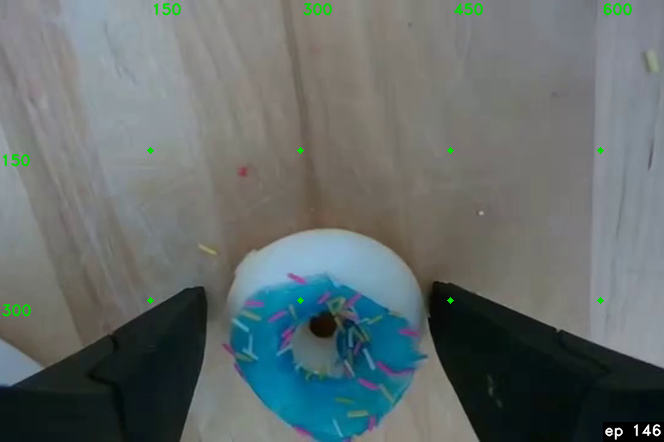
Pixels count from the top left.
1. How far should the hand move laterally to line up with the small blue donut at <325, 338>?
0.2cm right
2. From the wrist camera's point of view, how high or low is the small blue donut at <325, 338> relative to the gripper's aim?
0.6cm down
